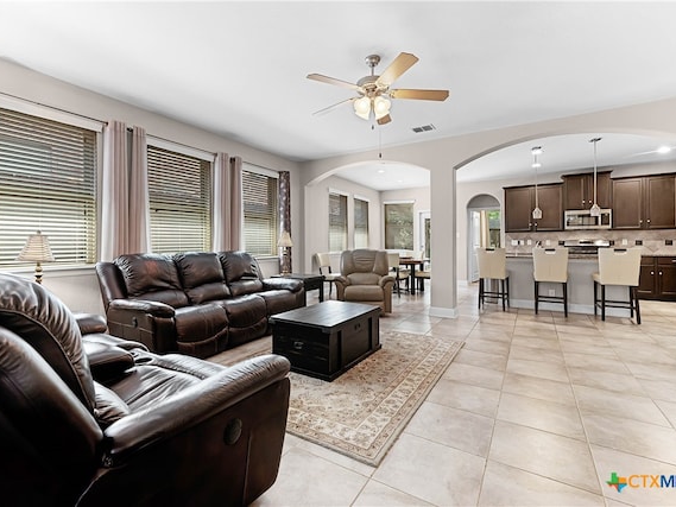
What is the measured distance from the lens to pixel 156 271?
11.5ft

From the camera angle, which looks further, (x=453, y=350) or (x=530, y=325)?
(x=530, y=325)

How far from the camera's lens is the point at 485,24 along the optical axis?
8.15 feet

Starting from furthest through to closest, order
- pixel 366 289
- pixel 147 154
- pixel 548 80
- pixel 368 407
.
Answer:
pixel 366 289 > pixel 147 154 > pixel 548 80 > pixel 368 407

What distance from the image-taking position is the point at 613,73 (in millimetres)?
3249

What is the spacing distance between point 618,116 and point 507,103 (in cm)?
139

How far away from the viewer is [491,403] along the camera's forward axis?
94.7 inches

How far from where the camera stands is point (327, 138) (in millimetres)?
5134

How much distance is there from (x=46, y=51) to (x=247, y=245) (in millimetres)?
3392

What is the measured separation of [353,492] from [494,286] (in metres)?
5.45

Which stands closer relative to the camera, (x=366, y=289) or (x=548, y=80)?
(x=548, y=80)

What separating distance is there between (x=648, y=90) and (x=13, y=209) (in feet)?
21.0

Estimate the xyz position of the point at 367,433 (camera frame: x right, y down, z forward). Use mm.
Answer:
(174, 1078, 1997)

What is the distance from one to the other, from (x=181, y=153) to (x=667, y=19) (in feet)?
15.9

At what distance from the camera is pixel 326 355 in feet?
9.02

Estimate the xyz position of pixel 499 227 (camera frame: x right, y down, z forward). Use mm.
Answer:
(4327, -699, 9110)

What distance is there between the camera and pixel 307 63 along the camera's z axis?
2.96 m

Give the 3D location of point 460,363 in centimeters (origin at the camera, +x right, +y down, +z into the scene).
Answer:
(114, 104, 317)

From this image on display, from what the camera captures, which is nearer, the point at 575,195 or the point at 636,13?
the point at 636,13

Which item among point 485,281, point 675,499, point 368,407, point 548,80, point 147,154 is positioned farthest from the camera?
point 485,281

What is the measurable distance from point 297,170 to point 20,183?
14.1 feet

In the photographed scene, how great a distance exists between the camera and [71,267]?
129 inches

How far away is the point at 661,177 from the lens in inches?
262
